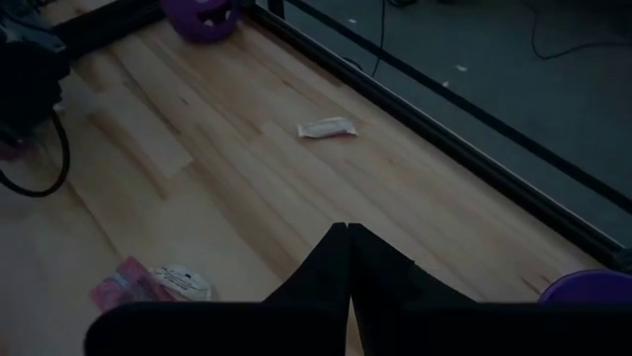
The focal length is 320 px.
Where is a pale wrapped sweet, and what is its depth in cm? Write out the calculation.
Pixel: (326, 128)
Endpoints: (297, 131), (353, 125)
Span in the image = sqrt((353 - 297)**2 + (131 - 125)**2) = 56 px
True span ~ 7.9 cm
Depth = focal length * true span / span in the image = 320 * 7.9 / 56 = 45.1 cm
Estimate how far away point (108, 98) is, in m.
0.484
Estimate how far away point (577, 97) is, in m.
1.648
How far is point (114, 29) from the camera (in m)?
0.547
